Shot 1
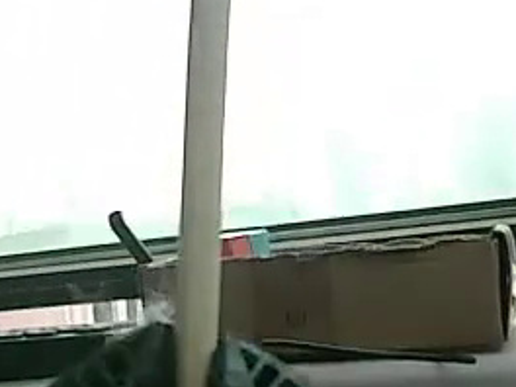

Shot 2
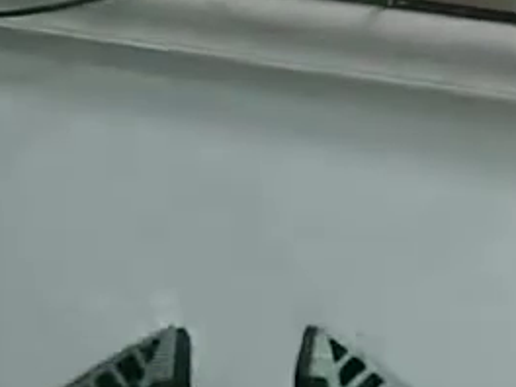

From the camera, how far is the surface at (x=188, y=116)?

42.2 centimeters

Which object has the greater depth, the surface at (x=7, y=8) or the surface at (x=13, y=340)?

the surface at (x=13, y=340)

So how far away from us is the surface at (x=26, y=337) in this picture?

48.8 centimeters

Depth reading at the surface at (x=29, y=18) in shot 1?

86.8 centimeters

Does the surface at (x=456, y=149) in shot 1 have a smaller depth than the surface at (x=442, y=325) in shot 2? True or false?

false

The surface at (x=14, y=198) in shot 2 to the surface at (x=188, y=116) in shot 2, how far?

11.2 centimeters

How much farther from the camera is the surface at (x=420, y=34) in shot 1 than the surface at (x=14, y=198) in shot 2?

33.6 centimeters

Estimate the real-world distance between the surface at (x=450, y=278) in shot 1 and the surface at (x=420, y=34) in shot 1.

43.8 centimeters

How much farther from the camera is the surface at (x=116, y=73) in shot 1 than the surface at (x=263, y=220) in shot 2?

44.4 centimeters

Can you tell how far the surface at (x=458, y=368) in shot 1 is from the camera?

40.9 centimeters

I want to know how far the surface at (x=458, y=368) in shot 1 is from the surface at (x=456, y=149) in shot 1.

44.8 centimeters

